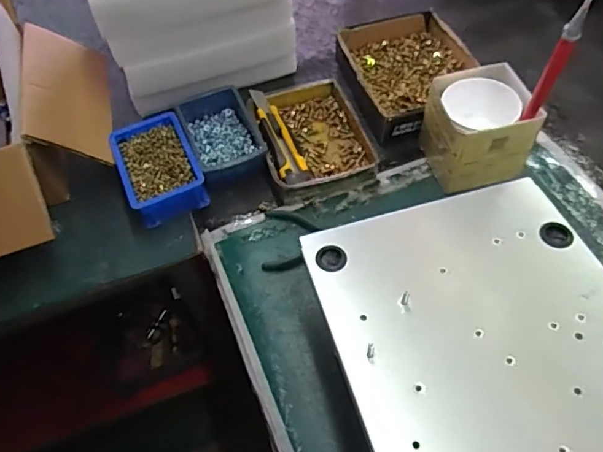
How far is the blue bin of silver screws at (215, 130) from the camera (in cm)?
71.7
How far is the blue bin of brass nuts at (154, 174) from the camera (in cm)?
68.8
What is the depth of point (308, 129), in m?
0.67
